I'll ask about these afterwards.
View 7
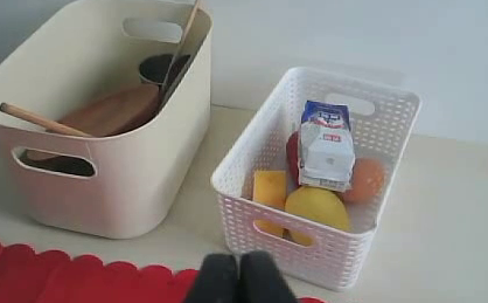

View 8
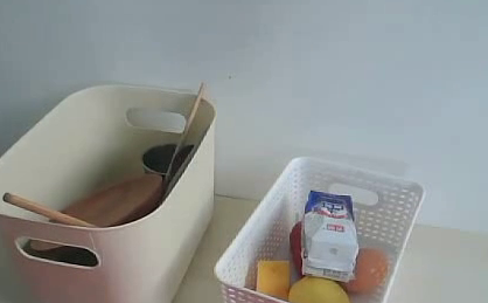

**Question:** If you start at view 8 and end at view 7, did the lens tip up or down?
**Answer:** down

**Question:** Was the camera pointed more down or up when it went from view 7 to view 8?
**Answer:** up

